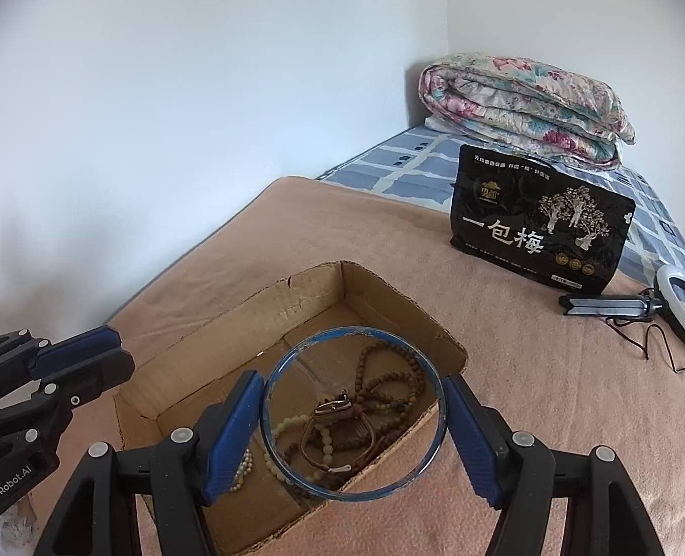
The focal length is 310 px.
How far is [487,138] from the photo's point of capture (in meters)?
0.87

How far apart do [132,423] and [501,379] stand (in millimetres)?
340

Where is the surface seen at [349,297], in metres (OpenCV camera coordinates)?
(0.008, 0.021, 0.335)

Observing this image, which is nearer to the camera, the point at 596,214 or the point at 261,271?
the point at 596,214

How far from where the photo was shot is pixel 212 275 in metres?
0.40

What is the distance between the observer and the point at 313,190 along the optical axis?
0.55 metres

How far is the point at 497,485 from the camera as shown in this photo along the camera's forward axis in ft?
0.19

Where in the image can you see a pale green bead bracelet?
(291, 421)

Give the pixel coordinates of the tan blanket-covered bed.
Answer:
(547, 396)

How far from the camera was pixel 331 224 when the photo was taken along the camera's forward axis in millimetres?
479

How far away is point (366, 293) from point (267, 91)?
0.43 metres

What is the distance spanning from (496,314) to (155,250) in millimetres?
479

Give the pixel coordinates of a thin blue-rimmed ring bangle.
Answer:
(353, 336)

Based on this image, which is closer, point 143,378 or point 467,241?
point 143,378

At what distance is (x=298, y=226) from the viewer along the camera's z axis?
478 millimetres

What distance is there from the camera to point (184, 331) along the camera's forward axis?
0.33m

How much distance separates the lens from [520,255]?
355 mm

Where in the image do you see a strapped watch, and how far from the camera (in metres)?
(334, 405), 0.222 metres

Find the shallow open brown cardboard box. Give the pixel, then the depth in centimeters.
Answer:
(381, 290), 28.4 centimeters

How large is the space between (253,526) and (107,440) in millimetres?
190

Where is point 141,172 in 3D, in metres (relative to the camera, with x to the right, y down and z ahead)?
(-0.281, -0.151, 0.349)
